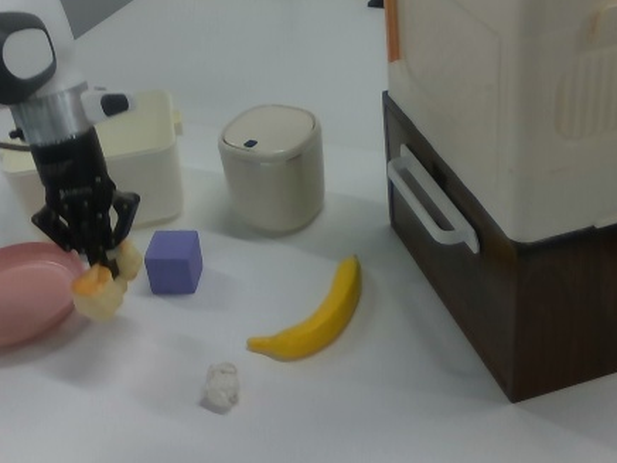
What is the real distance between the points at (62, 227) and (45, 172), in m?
0.09
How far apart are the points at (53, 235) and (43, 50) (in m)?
0.24
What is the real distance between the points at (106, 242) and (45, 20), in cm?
25.9
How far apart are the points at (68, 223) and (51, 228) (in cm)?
2.8
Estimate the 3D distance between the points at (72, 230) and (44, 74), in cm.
20.0
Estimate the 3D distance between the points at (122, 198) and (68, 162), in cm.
7.5
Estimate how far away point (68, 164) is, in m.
0.93
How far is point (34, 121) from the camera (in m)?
0.91
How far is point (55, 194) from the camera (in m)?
0.97
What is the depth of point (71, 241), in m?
0.99
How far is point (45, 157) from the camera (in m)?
0.93
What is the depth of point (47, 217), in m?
0.99
